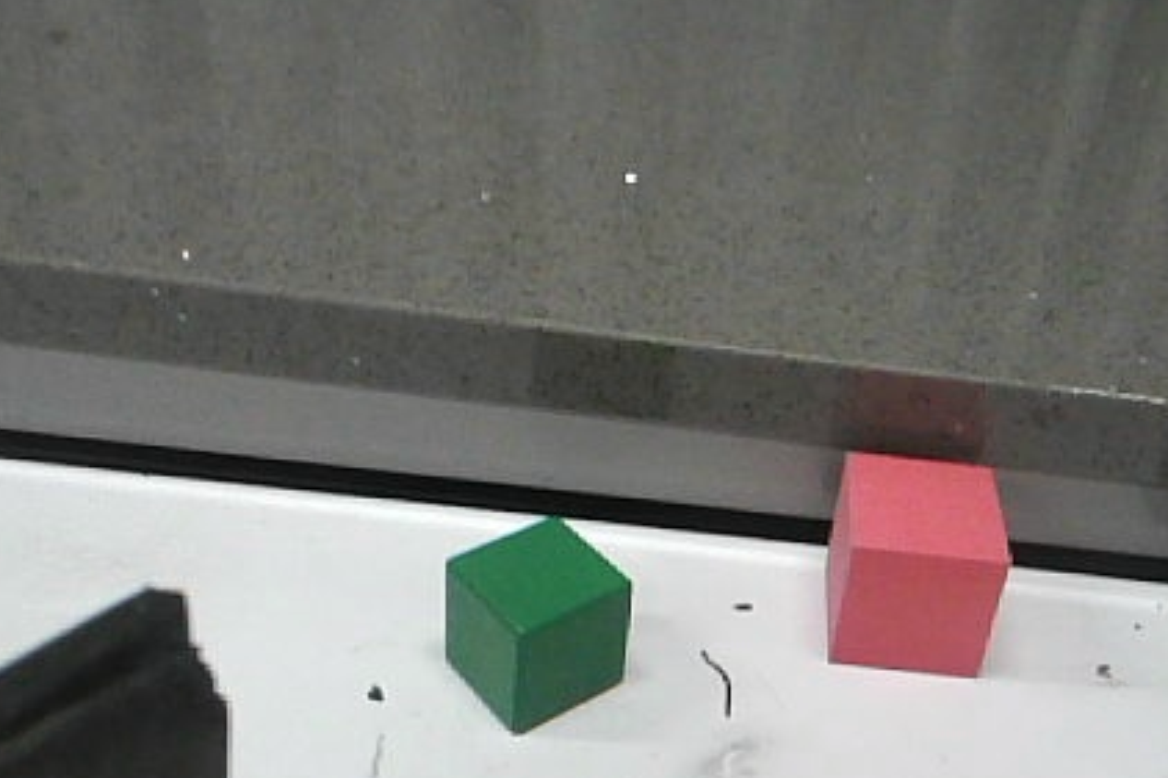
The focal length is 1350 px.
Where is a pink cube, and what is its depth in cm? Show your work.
Position in the image: (914, 555)
Edges: (907, 669), (929, 460)
Size in pixels = sqrt((929 - 907)^2 + (669 - 460)^2) = 210 px
Actual size: about 8.2 cm
Distance = focal length * actual size / size in pixels = 1350 * 8.2 / 210 = 52.7 cm
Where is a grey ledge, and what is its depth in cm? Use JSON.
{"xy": [560, 203], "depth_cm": 61.8}
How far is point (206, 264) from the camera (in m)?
0.534
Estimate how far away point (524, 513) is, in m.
0.581
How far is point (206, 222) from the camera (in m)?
0.562
